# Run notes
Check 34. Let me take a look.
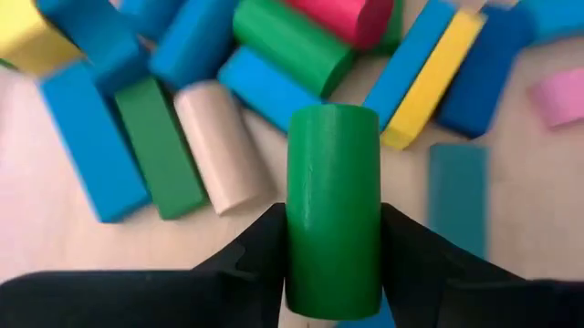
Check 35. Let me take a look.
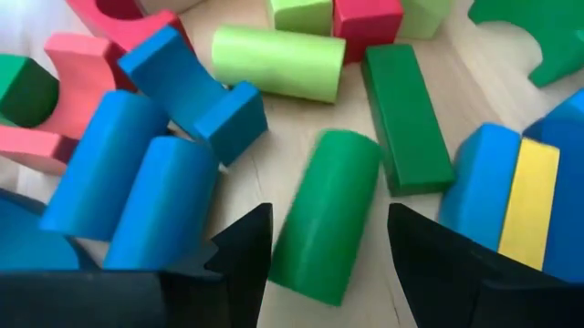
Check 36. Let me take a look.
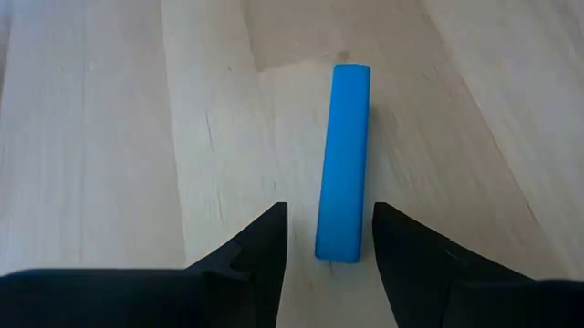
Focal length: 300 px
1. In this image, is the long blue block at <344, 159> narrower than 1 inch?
yes
